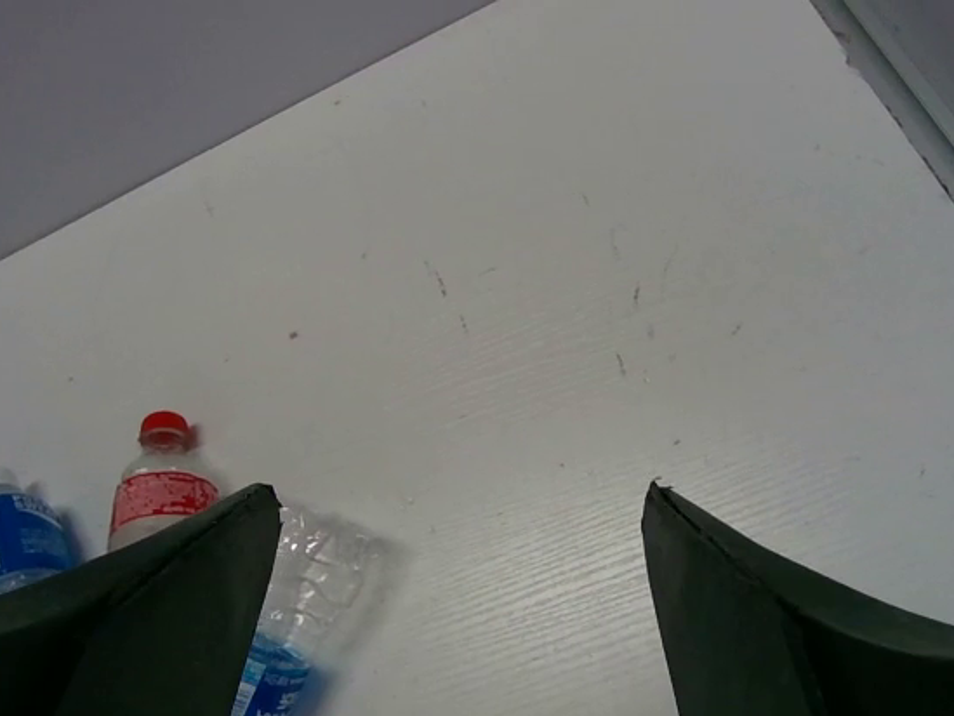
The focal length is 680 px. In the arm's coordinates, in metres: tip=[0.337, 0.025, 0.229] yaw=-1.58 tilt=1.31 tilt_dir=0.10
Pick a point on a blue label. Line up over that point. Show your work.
Blue label: at (4, 534)
Where the gripper would land: (630, 623)
Offset right in the image ≈ -0.378 m
Offset up in the image ≈ 0.059 m
Image right, in the arm's axes = (cos(yaw), sin(yaw)) = (cos(-1.58), sin(-1.58)) = (-0.009, -1.000)
Image up, in the arm's axes = (-sin(yaw), cos(yaw)) = (1.000, -0.009)
Move = offset right × image right + offset up × image up = -0.378 × (-0.009, -1.000) + 0.059 × (1.000, -0.009) = (0.062, 0.377) m
New position = tip + move = (0.337, 0.025) + (0.062, 0.377) = (0.399, 0.402) m
Distance to move = √(0.062² + 0.377²) = 0.382 m
Already lined up (within 0.02 m)? 0.382 ≥ 0.02, so no
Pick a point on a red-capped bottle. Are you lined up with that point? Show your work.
Red-capped bottle: at (165, 487)
Where the gripper would land: (630, 623)
Offset right in the image ≈ -0.259 m
Offset up in the image ≈ 0.080 m
Image right, in the arm's axes = (cos(yaw), sin(yaw)) = (cos(-1.58), sin(-1.58)) = (-0.009, -1.000)
Image up, in the arm's axes = (-sin(yaw), cos(yaw)) = (1.000, -0.009)
Move = offset right × image right + offset up × image up = -0.259 × (-0.009, -1.000) + 0.080 × (1.000, -0.009) = (0.082, 0.258) m
New position = tip + move = (0.337, 0.025) + (0.082, 0.258) = (0.419, 0.283) m
Distance to move = √(0.082² + 0.258²) = 0.271 m
Lined up (within 0.02 m)? 0.271 ≥ 0.02, so no
